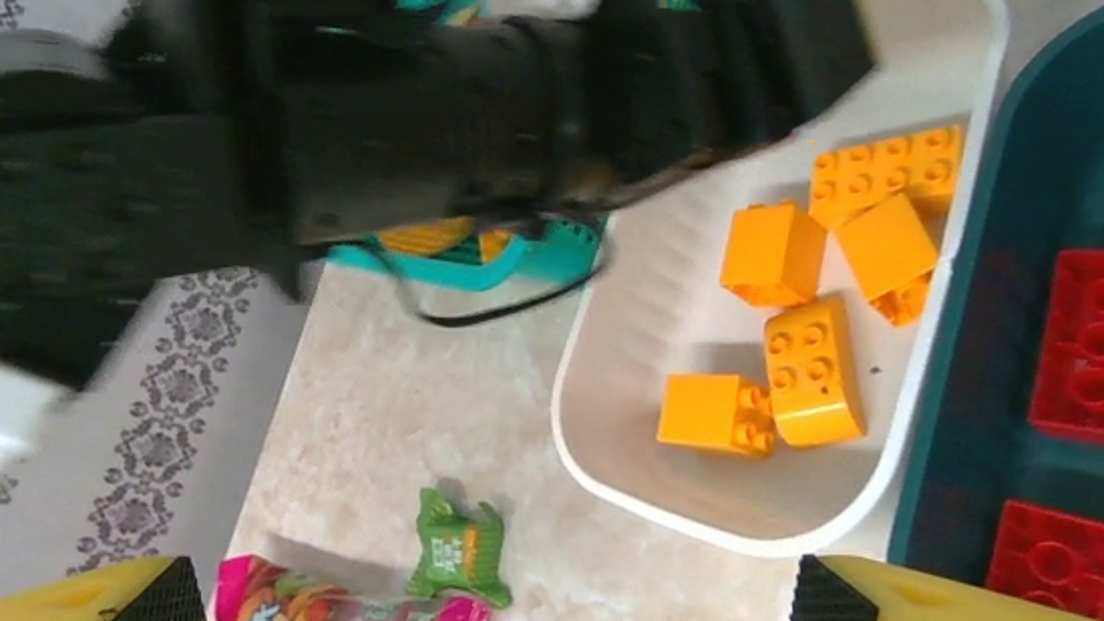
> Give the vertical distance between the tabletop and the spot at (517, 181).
20.1 cm
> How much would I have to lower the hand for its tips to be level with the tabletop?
26.1 cm
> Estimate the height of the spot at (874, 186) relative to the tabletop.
2.2 cm
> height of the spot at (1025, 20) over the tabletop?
0.0 cm
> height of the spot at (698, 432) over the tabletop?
3.4 cm
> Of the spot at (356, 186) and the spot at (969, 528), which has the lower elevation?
the spot at (969, 528)
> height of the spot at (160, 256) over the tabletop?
28.2 cm
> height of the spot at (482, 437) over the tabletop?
0.0 cm
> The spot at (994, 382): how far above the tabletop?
2.5 cm
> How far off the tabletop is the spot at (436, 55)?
23.8 cm
